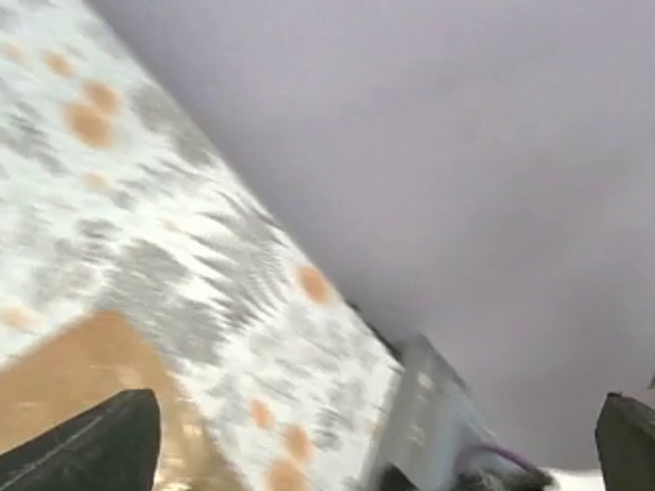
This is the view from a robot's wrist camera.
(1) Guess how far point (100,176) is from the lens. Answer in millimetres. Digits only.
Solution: 587
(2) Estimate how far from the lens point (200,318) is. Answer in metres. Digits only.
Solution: 0.585
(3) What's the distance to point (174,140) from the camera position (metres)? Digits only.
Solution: 0.680
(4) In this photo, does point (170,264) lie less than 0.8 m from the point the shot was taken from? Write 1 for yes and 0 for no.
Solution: 1
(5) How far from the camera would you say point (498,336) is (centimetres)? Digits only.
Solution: 77.9
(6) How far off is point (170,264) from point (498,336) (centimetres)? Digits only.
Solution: 35.1
